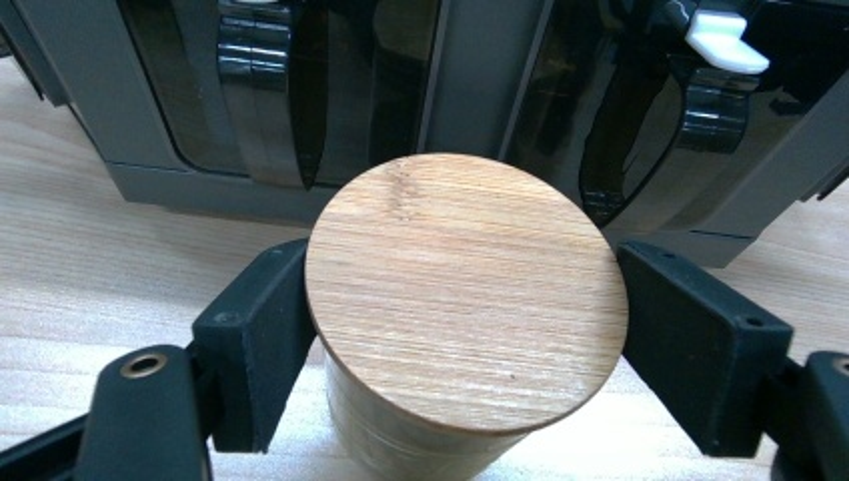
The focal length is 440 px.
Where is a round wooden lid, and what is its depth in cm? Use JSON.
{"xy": [467, 289], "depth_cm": 7.5}
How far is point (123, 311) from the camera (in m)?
0.162
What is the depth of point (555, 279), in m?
0.078
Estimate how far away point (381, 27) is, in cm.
11.3
